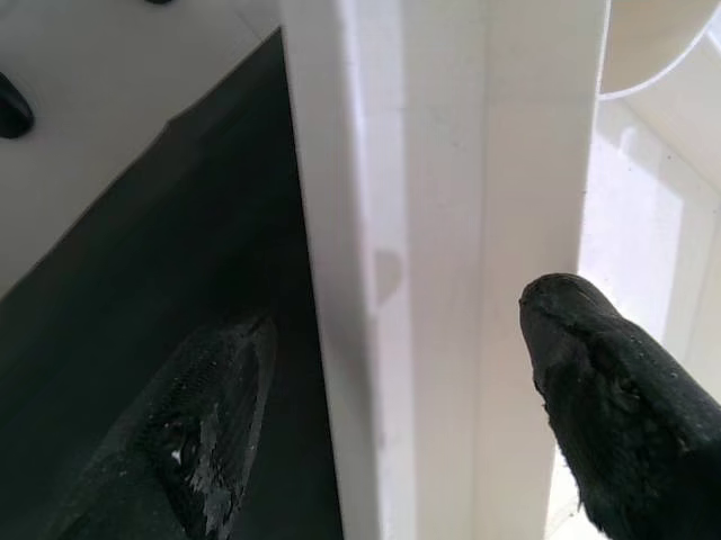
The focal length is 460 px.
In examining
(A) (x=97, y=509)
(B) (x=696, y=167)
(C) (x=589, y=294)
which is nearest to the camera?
(A) (x=97, y=509)

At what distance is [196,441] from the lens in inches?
2.46

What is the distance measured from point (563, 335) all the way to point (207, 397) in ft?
0.191

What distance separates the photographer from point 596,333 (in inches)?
2.76

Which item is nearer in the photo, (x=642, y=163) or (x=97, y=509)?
(x=97, y=509)

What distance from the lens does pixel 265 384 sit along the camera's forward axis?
9.3 cm

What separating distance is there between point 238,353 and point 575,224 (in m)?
0.097

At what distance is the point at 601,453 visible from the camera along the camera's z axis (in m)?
0.069

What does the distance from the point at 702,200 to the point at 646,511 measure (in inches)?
9.69

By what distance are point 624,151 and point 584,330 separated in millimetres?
204

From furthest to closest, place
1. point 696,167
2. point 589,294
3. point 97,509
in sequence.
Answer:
point 696,167 → point 589,294 → point 97,509

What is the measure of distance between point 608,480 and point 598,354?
19 millimetres

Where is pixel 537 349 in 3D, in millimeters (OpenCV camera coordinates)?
(35, 17, 89)

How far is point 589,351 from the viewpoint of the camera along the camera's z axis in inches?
2.75

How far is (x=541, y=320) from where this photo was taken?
0.284 feet

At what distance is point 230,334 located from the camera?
8.1 centimetres

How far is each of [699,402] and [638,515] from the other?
1.9cm

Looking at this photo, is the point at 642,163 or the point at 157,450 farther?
the point at 642,163

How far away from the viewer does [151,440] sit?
0.060 m

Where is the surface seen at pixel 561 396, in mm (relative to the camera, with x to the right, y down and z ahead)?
(35, 23, 79)

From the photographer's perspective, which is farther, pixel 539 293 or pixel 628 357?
pixel 539 293

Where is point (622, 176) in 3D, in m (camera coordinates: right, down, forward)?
(0.138, -0.046, 0.238)

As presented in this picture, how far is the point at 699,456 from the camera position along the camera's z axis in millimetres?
56
